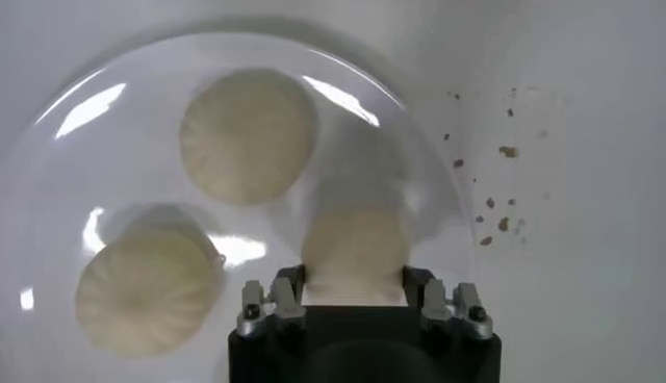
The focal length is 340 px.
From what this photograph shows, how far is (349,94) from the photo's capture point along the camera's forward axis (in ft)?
0.747

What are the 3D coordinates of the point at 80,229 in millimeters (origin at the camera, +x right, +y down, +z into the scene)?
(-173, 25, 228)

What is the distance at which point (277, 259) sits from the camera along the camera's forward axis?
9.79 inches

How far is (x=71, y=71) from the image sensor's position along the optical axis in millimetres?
230

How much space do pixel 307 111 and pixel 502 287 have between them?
20.4 centimetres

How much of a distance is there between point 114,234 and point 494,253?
0.281 meters

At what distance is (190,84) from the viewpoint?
8.69 inches

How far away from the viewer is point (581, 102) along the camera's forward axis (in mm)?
266

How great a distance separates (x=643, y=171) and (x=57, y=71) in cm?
44.5

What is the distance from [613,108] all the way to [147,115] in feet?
1.142

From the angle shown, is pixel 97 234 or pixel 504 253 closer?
pixel 97 234

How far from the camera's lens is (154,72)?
21.5 cm

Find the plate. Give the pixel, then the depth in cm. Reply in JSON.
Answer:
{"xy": [63, 167], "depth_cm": 21.8}

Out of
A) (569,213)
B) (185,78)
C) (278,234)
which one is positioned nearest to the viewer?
(185,78)

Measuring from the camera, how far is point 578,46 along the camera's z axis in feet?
0.862

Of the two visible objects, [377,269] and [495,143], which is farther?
[495,143]

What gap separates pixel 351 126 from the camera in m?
0.238

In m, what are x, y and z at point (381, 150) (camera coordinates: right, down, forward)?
(0.032, -0.030, 0.242)
